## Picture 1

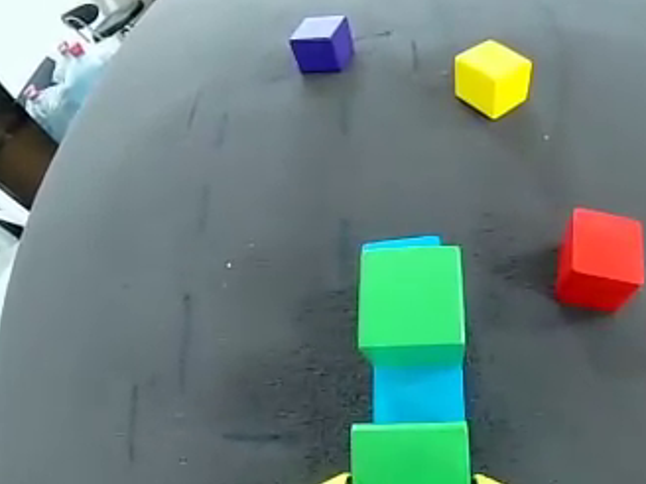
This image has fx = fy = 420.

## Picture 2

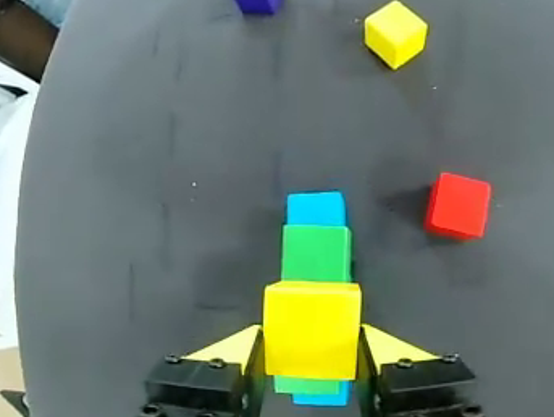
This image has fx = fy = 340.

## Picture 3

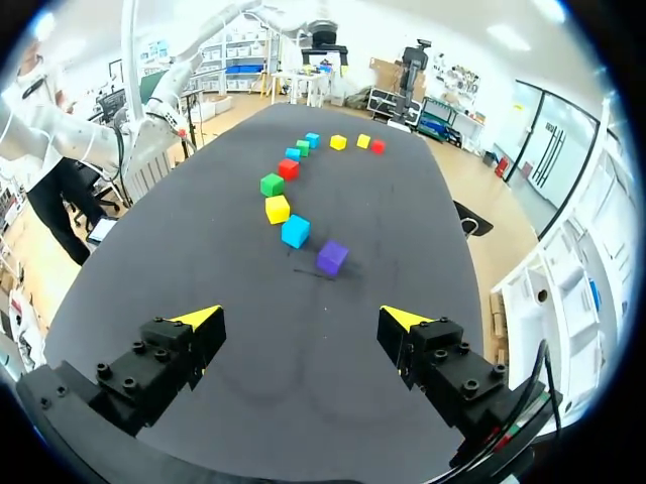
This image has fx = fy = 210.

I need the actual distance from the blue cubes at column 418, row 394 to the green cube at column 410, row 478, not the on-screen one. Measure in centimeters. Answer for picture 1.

~4 cm

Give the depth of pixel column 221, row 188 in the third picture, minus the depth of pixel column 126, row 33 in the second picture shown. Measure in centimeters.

9 cm

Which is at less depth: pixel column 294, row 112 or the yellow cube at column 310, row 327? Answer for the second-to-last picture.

the yellow cube at column 310, row 327

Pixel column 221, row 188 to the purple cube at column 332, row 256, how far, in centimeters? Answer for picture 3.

~26 cm

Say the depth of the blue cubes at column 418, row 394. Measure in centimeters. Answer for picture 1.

~13 cm

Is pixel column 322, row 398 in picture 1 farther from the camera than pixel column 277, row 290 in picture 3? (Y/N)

N

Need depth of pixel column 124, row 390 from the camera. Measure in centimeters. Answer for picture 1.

~20 cm

